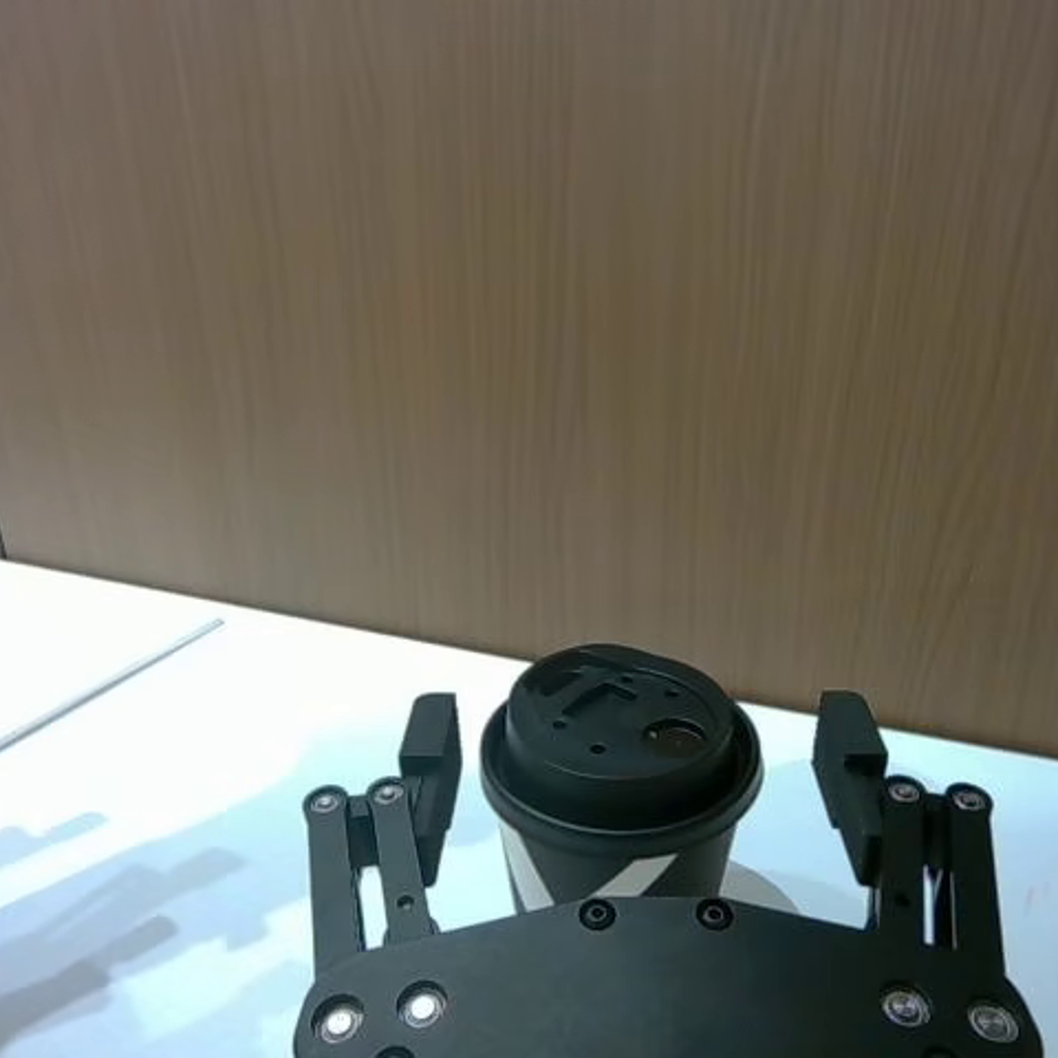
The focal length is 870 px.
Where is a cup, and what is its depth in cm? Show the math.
Location: (620, 761)
Opposite edges: (484, 783), (759, 761)
Apparent size = √((759 - 484)² + (783 - 761)²) = 276 px
True size ≈ 8.6 cm
Distance = focal length × true size / apparent size = 870 × 8.6 / 276 = 27.1 cm
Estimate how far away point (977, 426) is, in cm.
39.3
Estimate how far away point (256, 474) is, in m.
0.533
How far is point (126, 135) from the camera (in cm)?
47.3
